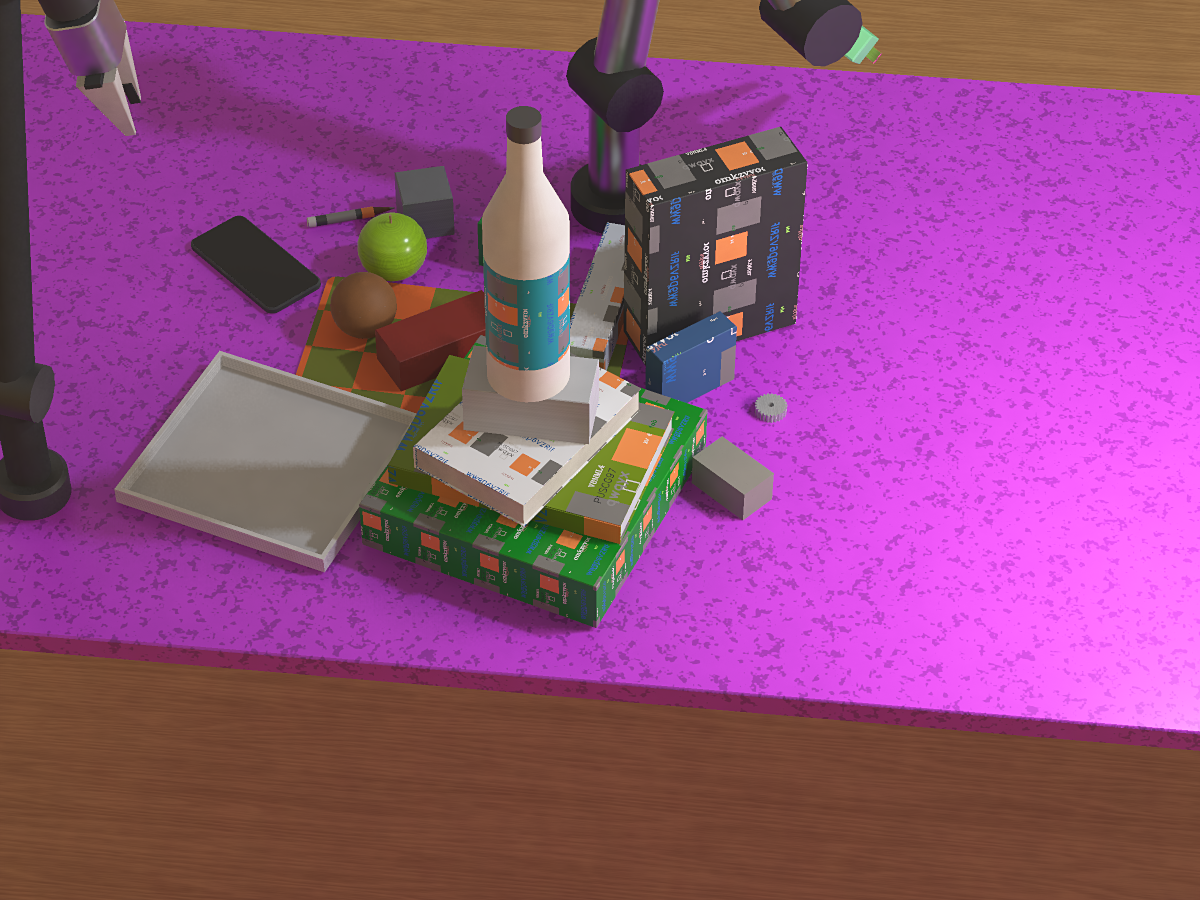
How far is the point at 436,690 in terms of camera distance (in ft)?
11.809

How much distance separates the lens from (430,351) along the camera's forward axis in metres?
2.845

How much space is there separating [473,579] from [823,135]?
2.448 ft

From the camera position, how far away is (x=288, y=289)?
295.7 centimetres

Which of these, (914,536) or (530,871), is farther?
(530,871)

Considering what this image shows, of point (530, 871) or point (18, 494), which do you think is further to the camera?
point (530, 871)

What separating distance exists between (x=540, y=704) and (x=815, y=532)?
922 millimetres

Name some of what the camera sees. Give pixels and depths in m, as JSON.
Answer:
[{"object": "tray", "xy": [266, 460], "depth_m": 2.792}, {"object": "box", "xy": [601, 300], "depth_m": 2.900}]

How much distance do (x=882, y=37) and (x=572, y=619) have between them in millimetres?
2075

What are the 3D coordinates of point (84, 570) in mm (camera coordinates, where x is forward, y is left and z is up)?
(2701, 481, -112)

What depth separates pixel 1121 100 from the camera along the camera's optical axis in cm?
318.7

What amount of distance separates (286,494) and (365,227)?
33.3cm

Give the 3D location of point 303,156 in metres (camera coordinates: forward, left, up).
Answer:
(3.115, 0.319, 0.316)

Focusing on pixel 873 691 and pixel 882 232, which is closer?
pixel 873 691

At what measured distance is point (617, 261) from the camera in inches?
115.75

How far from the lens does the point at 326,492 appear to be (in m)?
2.763

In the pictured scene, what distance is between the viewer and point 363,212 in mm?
3038

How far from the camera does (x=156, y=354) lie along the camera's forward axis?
9.521 feet
